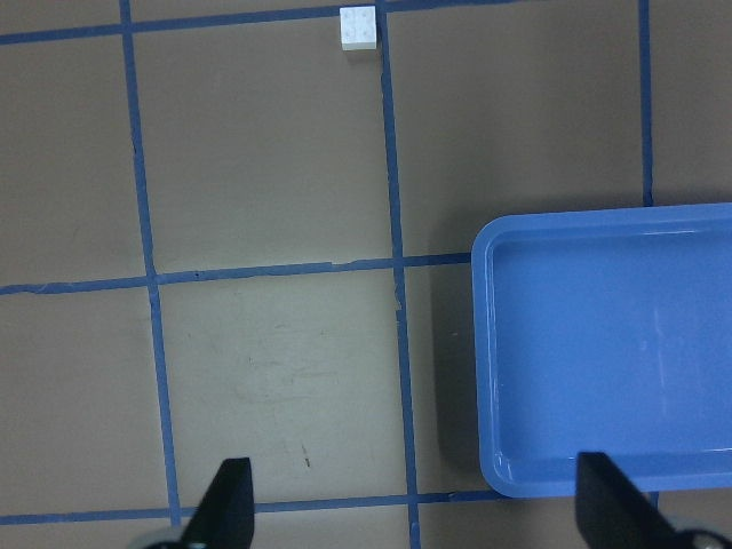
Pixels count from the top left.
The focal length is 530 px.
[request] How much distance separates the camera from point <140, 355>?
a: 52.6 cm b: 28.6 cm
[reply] a
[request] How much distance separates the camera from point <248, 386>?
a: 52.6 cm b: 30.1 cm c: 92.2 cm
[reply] a
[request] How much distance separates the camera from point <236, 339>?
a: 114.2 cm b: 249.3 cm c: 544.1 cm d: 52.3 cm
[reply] d
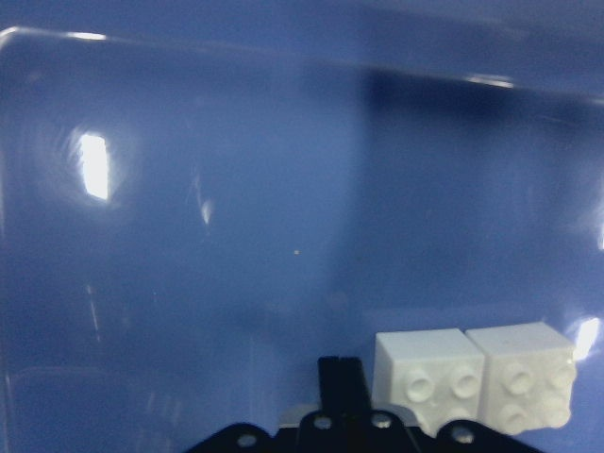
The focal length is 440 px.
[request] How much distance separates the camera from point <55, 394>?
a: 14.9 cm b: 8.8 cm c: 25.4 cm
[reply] a
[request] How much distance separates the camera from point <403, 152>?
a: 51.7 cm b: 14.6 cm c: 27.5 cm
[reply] b
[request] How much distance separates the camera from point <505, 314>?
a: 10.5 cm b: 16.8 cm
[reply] b
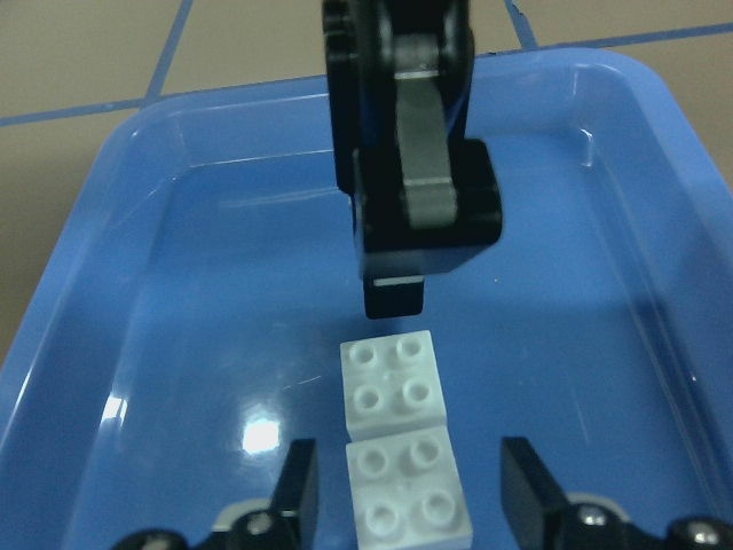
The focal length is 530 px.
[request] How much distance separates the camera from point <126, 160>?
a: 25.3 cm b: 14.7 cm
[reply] a
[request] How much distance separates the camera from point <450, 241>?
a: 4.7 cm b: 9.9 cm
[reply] b
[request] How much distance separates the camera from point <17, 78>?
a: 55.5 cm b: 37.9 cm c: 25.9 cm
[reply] b
